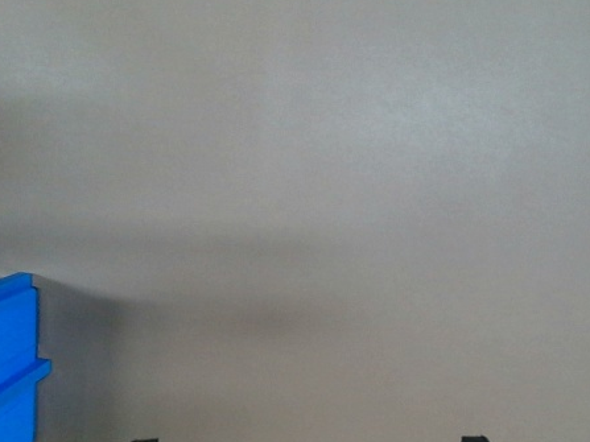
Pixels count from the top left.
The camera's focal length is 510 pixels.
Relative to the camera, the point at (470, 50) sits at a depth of 60.6 centimeters.
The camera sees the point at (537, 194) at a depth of 61.3 centimeters.
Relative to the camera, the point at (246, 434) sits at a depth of 68.8 centimeters.
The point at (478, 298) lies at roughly 63.4 centimeters from the camera.
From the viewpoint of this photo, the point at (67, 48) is 65.9 centimeters away.
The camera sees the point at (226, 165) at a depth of 65.2 centimeters.
